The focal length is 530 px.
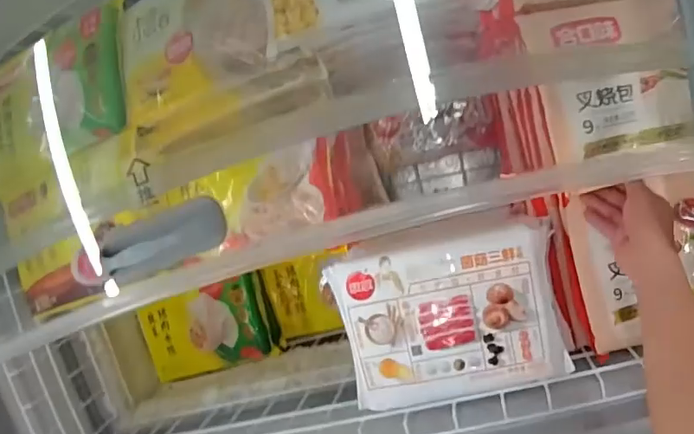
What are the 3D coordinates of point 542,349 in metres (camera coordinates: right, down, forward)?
(0.212, 0.143, 0.538)

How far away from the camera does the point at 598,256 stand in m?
0.562

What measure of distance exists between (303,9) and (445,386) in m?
0.450

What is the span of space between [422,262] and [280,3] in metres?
0.336

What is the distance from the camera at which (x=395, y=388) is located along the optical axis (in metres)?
0.576

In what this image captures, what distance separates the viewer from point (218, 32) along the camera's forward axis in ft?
2.101

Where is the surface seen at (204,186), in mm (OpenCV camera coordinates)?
(-193, -47, 702)

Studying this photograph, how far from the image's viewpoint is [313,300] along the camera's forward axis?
1.048m

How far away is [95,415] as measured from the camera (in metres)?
0.840

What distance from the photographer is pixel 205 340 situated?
1.005 meters

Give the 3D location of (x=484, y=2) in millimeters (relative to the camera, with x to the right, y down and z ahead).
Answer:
(136, -246, 553)

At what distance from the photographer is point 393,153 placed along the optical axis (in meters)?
0.975

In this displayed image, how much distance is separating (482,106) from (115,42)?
61.3cm

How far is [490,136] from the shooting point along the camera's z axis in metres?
0.945

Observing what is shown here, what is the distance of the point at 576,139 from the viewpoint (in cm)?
52.5
